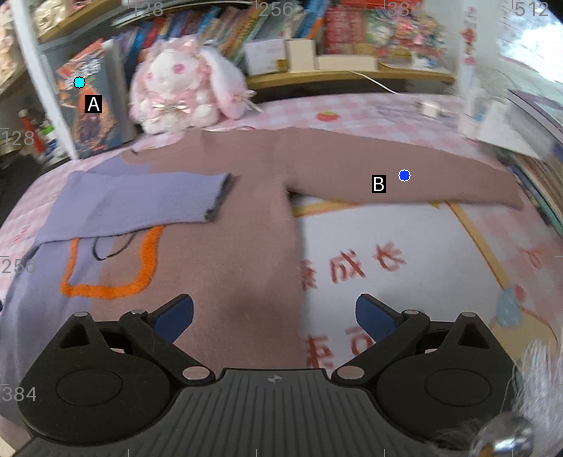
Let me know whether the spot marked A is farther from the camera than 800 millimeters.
no

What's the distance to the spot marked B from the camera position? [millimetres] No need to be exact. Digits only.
257

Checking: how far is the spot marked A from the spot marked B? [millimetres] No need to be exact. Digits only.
604

